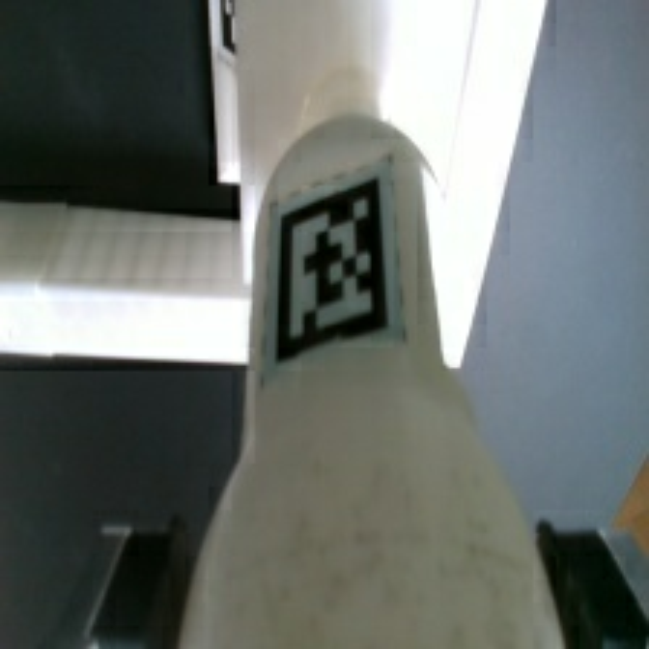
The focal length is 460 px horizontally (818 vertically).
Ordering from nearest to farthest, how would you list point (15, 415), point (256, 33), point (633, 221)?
1. point (256, 33)
2. point (633, 221)
3. point (15, 415)

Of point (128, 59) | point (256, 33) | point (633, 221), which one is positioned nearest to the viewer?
point (256, 33)

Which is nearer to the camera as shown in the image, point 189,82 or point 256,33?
point 256,33

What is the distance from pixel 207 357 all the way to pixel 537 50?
5.88 inches

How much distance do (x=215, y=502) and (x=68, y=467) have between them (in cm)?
8.2

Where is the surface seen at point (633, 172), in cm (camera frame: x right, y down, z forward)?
(13.6, -3.7, 20.5)

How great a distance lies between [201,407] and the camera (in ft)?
0.810

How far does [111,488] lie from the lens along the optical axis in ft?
0.879

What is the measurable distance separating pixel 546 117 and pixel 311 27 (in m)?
0.108

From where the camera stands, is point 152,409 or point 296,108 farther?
point 152,409

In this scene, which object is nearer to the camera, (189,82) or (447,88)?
(447,88)

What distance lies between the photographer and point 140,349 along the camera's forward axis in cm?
18.6

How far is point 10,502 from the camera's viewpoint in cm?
26.9

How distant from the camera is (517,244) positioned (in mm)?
217

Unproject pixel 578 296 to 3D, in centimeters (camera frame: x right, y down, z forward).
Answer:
(12.5, -0.6, 23.2)

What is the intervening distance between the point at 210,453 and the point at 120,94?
12.5cm

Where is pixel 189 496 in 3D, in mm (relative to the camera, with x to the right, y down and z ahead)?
(-84, 60, 275)

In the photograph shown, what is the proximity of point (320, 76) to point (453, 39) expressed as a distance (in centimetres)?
4.3

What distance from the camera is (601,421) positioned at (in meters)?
0.270

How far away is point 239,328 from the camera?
0.184m

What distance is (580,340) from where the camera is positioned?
0.800 feet

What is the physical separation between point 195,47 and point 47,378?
13.3 cm

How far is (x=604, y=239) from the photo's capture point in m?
0.219
